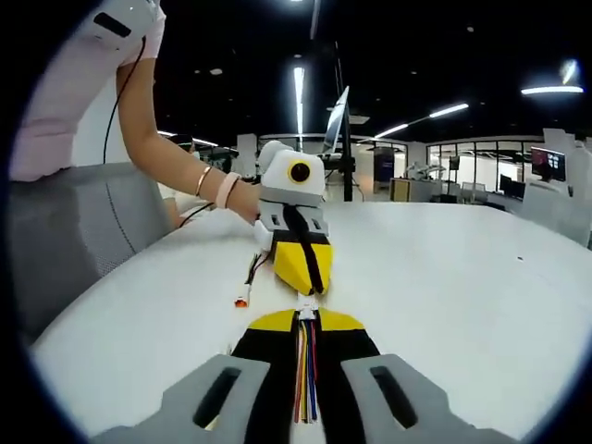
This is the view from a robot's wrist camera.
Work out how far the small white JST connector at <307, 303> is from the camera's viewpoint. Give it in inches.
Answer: 5.4 in.
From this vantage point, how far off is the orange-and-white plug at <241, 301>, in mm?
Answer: 145 mm.
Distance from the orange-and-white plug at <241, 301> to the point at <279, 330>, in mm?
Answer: 70 mm.
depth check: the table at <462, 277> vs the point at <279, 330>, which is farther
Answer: The table at <462, 277>.
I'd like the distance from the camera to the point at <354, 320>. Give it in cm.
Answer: 9.3 cm.
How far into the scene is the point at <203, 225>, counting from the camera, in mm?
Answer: 385 mm.
